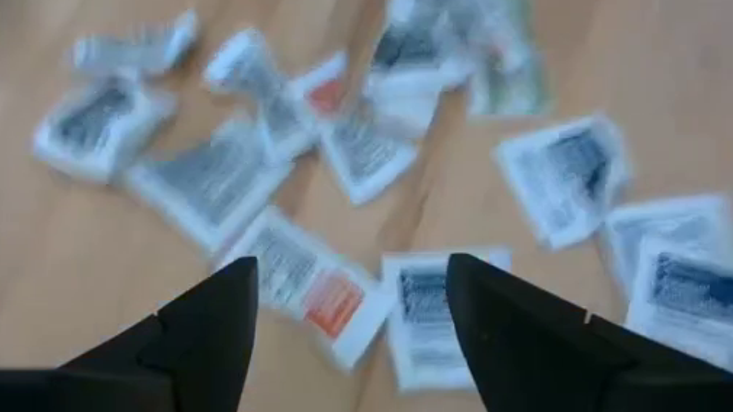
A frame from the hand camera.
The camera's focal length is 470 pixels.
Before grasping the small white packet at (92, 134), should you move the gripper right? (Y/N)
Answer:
N
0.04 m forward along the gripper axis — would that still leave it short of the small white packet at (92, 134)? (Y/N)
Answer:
Y
